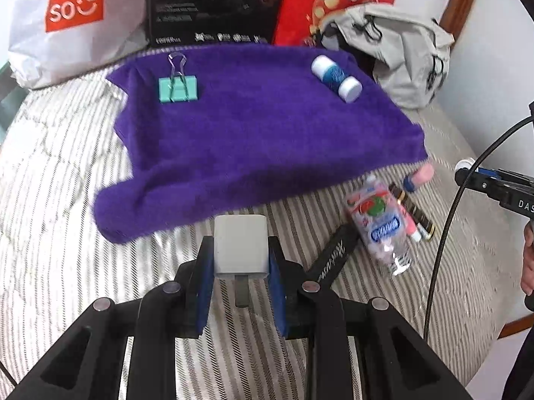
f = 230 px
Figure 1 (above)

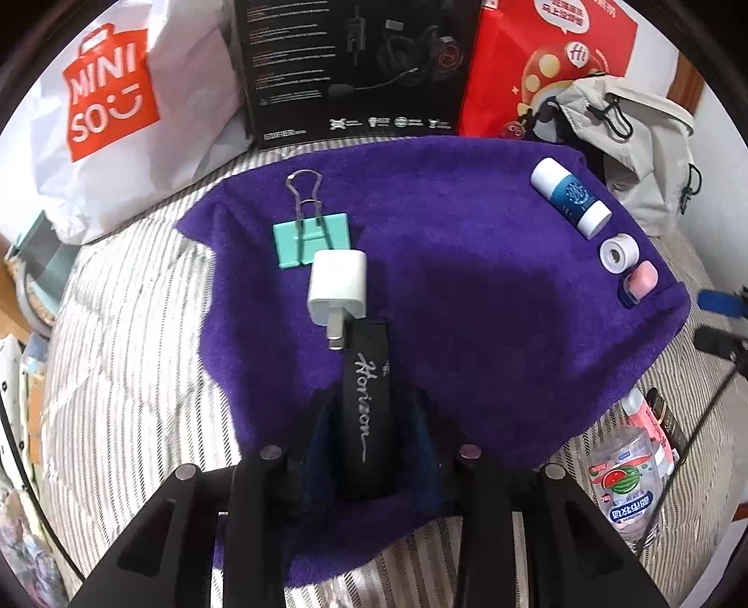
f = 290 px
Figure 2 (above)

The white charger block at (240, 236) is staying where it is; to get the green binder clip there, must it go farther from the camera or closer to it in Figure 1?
closer
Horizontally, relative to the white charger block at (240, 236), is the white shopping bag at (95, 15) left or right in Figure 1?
left
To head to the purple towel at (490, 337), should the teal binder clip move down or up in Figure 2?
down
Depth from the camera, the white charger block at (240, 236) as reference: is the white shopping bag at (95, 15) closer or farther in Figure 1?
farther
